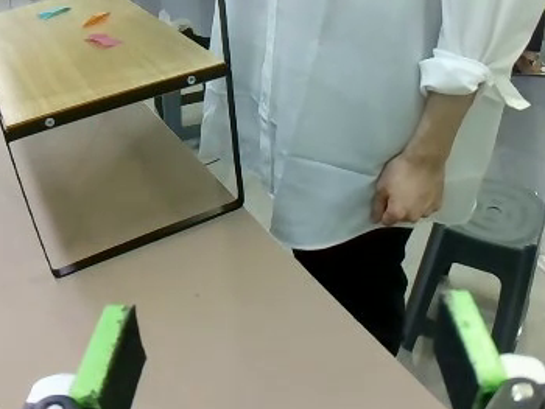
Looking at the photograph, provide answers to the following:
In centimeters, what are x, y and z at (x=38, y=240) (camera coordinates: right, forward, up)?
(-24.3, 54.9, -4.1)

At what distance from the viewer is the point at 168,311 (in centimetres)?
47.0

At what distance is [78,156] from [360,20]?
0.39 meters

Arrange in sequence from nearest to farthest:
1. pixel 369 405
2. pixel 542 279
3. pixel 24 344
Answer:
pixel 369 405, pixel 24 344, pixel 542 279

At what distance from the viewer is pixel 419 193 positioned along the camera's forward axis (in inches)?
26.95

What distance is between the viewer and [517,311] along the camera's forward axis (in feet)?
4.04

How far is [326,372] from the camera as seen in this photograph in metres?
0.41

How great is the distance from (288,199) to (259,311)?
32.6 centimetres

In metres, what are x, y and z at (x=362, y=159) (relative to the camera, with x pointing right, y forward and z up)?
(0.114, 0.707, 0.057)

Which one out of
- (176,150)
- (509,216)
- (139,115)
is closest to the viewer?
(176,150)

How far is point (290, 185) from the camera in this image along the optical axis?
0.76m

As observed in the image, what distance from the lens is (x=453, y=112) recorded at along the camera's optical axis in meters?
0.62

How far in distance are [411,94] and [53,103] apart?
0.41 meters

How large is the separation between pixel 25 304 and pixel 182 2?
256.8 cm

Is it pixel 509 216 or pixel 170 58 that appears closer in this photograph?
pixel 170 58

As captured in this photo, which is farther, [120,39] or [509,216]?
[509,216]

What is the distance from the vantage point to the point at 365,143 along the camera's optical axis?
0.69m

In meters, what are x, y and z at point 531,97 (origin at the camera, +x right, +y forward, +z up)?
(1.274, 2.509, 0.504)

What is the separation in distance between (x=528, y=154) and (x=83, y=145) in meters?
1.90

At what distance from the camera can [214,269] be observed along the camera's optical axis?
511 millimetres

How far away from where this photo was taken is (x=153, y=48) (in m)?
0.53

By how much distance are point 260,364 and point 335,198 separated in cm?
35.9

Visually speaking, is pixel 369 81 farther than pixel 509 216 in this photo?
No
